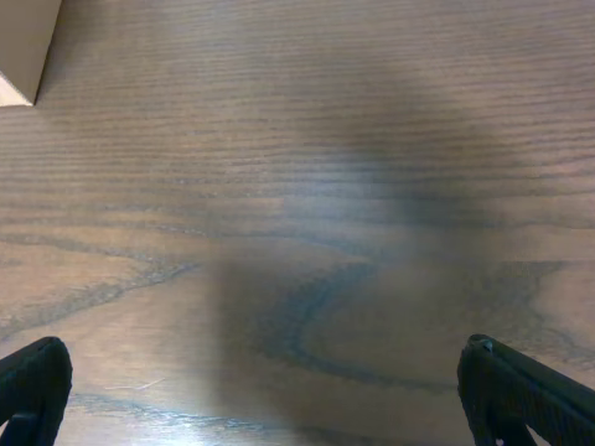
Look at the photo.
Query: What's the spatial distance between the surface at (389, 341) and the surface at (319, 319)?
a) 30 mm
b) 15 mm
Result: a
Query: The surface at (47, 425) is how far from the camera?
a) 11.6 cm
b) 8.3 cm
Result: b
